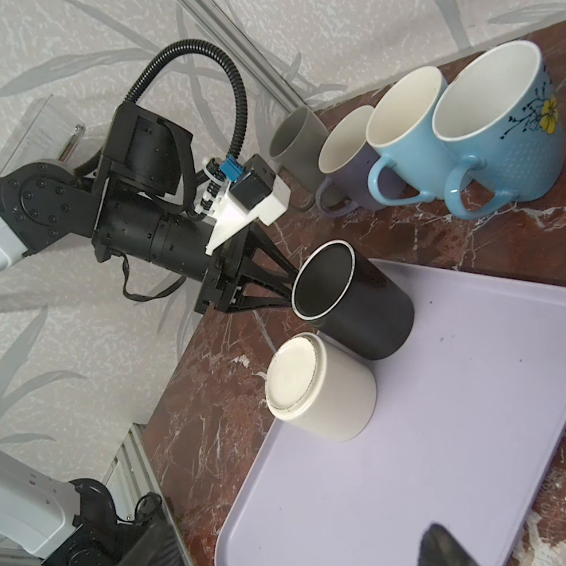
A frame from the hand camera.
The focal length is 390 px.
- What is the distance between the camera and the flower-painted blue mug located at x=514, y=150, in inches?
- 11.6 inches
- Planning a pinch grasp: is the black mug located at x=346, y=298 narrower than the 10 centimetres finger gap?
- yes
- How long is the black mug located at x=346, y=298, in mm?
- 122 millimetres
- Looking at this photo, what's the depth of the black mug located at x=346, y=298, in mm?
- 338 millimetres
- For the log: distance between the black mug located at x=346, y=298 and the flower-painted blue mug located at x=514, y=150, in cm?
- 16.7 centimetres
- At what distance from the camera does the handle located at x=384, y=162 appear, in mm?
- 380 millimetres
